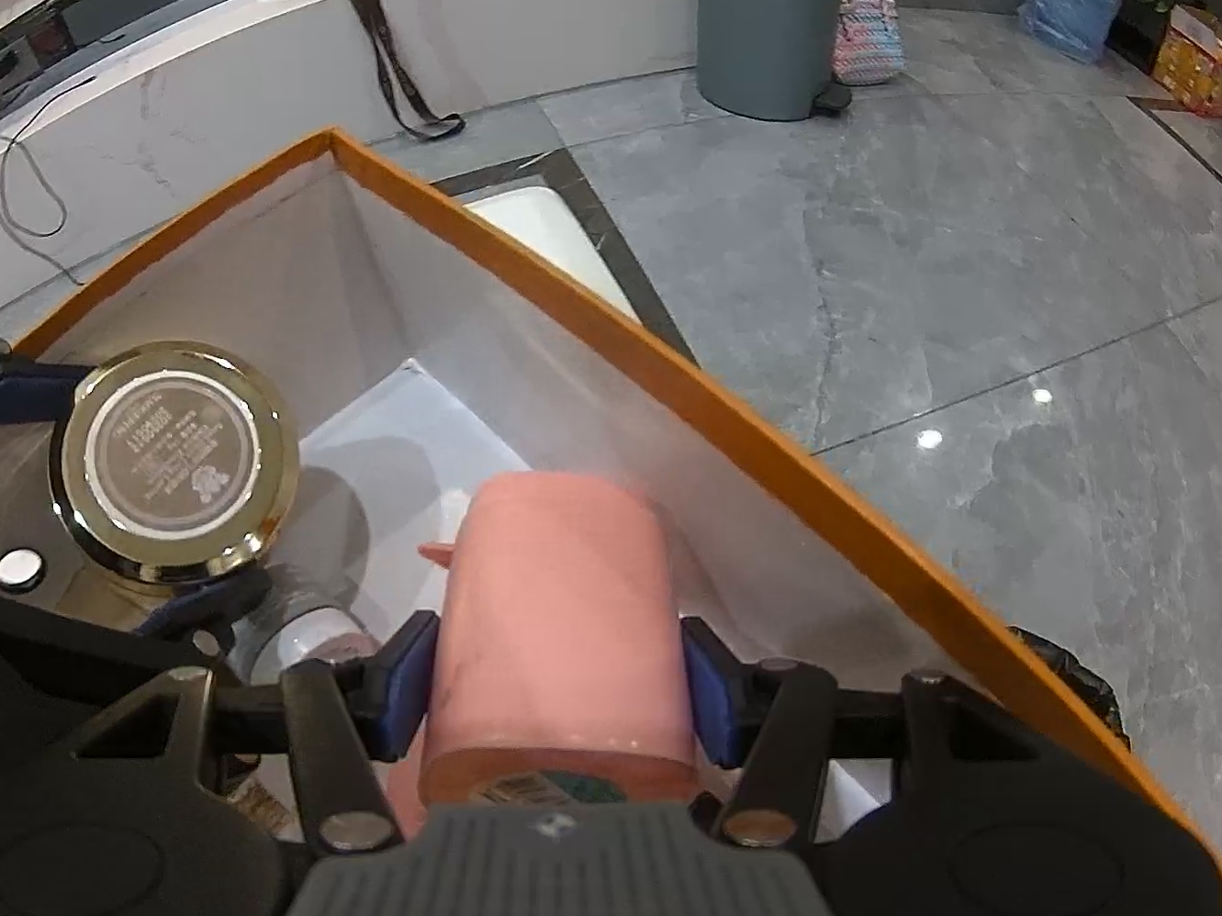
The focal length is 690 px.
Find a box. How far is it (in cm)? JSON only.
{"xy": [661, 364], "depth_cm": 13.5}
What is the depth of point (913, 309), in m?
0.812
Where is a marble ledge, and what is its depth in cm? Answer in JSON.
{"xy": [525, 5], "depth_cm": 97.4}
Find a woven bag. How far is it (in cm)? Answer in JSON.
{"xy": [869, 31], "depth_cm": 100.6}
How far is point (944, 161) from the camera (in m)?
0.978
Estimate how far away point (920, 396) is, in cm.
74.3
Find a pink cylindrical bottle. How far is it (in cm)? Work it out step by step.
Pixel: (561, 620)
Edge pixels: (438, 640), (680, 634)
Size in pixels = sqrt((680 - 438)^2 + (640 - 634)^2) = 242 px
Real size ≈ 4.3 cm
Distance from the camera = focal length * real size / size in pixels = 690 * 4.3 / 242 = 12.3 cm
